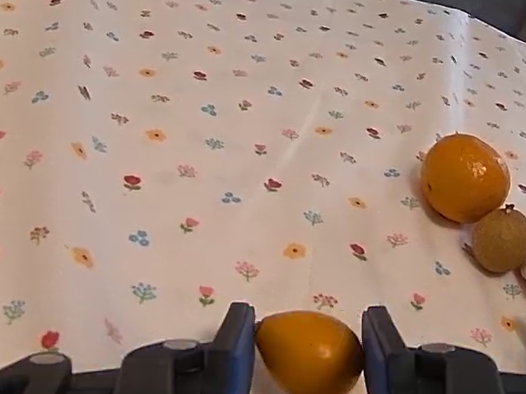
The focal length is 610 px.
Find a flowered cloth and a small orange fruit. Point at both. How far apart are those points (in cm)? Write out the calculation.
Flowered cloth: pixel (141, 132), depth ~ 24.3 cm
Small orange fruit: pixel (466, 177), depth ~ 24.6 cm
Gap in the image plane ~ 13.3 cm
Depth gap = 24.6 - 24.3 = 0.3 cm
Distance = sqrt(gap in the image plane**2 + depth gap**2) = sqrt(13.3**2 + 0.3**2) = 13.3 cm
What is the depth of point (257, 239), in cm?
21.5
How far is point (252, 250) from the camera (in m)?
0.210
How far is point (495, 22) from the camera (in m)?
2.644
